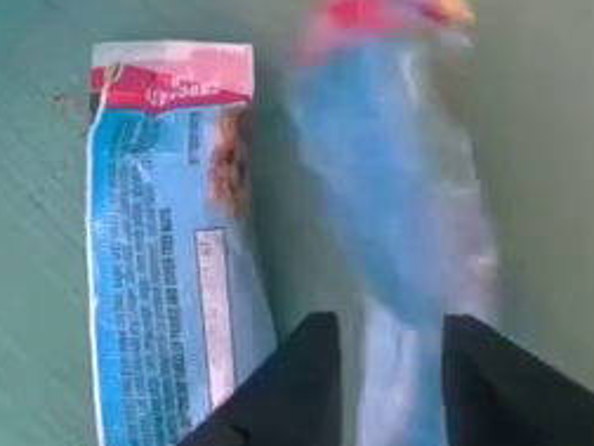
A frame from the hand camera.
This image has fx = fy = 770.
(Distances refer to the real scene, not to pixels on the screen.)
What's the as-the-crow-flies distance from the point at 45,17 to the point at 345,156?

~7.7 cm

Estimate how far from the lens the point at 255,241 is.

~15.6 cm

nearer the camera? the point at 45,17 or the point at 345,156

The point at 345,156

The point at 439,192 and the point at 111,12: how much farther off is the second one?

~2.8 cm

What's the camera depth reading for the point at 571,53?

~15.3 cm

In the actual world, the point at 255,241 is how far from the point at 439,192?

~3.9 cm

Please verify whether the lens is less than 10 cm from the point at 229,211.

Nope

